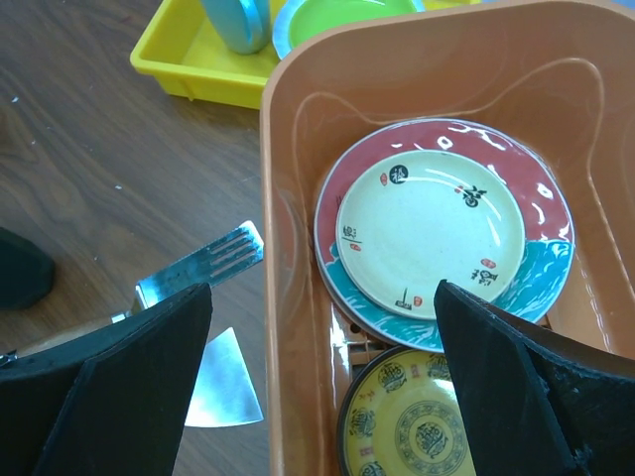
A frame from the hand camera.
**Does the cream plate at pixel (427, 217) come after or before the image centre in a right-to-left scan? Format: JSON**
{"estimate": "before"}

**Suppose two copies of the tray at pixel (541, 69) slid sideways at the same speed in opposite directions. Which way, right or left, is the one that exits the photo first going? Format: JSON**
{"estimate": "right"}

